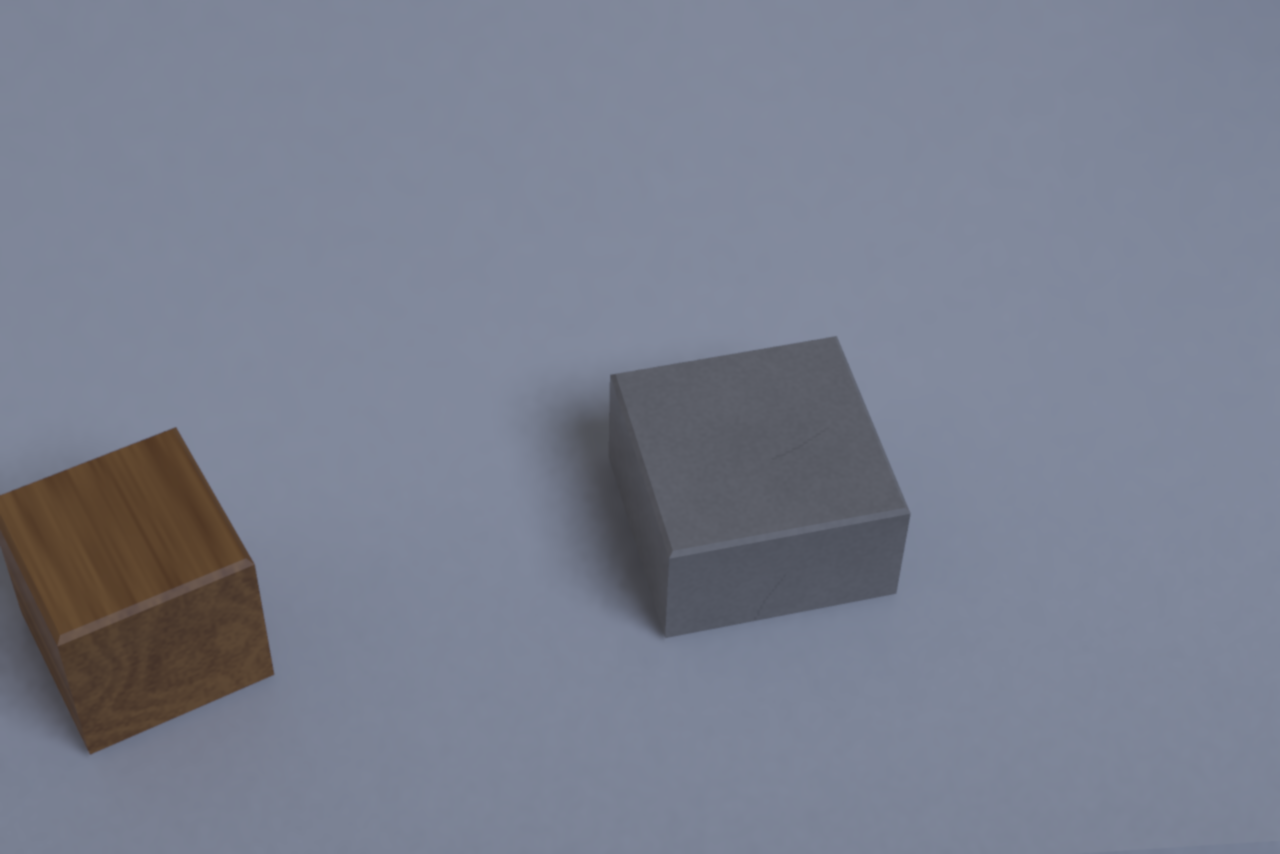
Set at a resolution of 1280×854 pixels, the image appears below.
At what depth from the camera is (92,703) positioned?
291mm

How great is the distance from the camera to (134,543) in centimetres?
28.9

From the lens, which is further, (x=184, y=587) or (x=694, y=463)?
(x=694, y=463)

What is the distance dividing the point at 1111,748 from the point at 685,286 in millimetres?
102

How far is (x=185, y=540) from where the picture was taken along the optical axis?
11.39 inches

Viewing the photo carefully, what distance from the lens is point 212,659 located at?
0.975ft

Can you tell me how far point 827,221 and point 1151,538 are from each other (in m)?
0.077

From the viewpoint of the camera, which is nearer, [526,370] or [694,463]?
[694,463]

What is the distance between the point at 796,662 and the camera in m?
0.311

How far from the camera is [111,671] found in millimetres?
288

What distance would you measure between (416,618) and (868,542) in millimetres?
63

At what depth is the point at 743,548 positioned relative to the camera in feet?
0.987

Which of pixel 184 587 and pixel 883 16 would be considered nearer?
pixel 184 587

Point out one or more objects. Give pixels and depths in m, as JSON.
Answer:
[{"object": "block", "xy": [755, 486], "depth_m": 0.306}]

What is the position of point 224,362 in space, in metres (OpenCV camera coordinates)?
(-0.063, -0.010, 0.345)

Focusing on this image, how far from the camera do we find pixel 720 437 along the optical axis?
1.022 feet

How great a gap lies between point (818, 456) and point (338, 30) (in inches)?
5.40

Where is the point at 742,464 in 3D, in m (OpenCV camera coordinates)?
(0.014, 0.005, 0.308)
